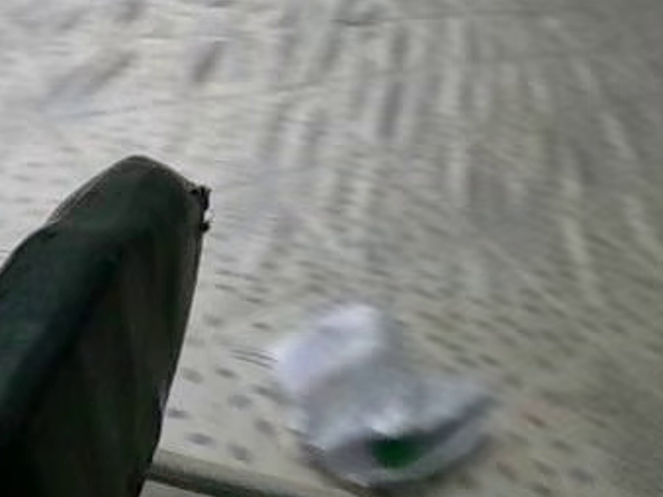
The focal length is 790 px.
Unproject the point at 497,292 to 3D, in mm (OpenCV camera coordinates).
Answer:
(100, 26, 478)

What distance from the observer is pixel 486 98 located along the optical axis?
67.6 cm

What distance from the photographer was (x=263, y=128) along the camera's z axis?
1.844 feet

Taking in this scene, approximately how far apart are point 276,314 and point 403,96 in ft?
0.933

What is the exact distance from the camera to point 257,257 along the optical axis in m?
0.456

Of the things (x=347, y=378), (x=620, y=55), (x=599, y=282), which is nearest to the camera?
(x=347, y=378)

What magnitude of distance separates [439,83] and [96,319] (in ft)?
2.094

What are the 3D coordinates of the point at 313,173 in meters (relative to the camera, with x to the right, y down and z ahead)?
(-0.011, -0.050, 0.531)

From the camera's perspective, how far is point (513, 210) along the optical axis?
0.550 m

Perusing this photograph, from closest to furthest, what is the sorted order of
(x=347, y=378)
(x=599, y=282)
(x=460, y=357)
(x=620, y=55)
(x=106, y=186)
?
1. (x=106, y=186)
2. (x=347, y=378)
3. (x=460, y=357)
4. (x=599, y=282)
5. (x=620, y=55)

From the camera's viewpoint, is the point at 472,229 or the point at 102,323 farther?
the point at 472,229

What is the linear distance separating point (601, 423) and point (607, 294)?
0.111 meters

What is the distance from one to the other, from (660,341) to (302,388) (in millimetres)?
239

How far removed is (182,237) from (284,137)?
46.5cm

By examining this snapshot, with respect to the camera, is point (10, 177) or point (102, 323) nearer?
point (102, 323)

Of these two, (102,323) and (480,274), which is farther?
(480,274)

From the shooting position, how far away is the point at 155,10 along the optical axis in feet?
2.199

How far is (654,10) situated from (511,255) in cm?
65.3

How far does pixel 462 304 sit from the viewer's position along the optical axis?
461 millimetres

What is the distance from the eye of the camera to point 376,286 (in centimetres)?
45.8

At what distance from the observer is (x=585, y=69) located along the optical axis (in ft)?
2.565

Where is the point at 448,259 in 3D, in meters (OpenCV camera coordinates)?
(0.072, 0.006, 0.491)

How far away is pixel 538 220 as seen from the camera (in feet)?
1.794
